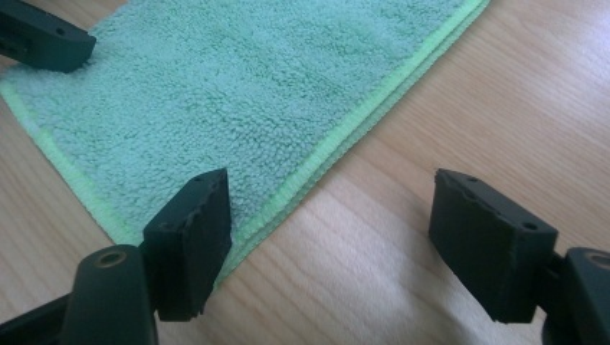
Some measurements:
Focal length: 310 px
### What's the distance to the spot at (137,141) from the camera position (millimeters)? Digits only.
105

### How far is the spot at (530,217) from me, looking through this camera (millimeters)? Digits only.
63

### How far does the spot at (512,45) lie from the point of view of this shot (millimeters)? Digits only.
143

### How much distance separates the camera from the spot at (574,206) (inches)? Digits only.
4.3

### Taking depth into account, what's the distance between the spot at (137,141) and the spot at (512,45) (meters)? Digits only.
0.165

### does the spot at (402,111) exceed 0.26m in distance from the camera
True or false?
false

